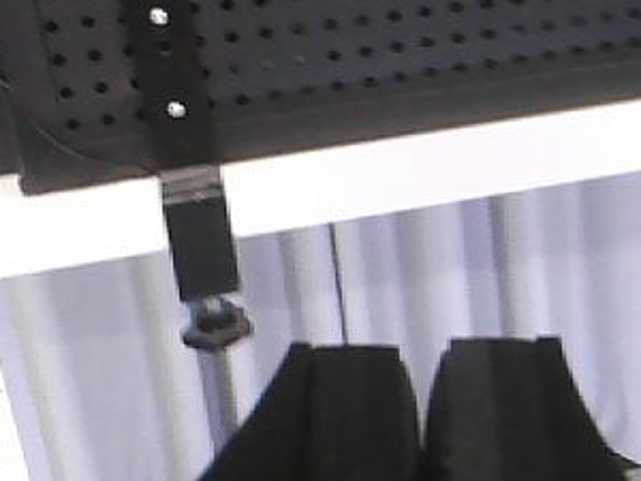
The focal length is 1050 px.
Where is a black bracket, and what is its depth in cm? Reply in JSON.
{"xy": [159, 9], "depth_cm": 48.7}
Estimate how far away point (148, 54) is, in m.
0.492
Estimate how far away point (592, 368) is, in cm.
147.2
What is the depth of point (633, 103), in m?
0.561
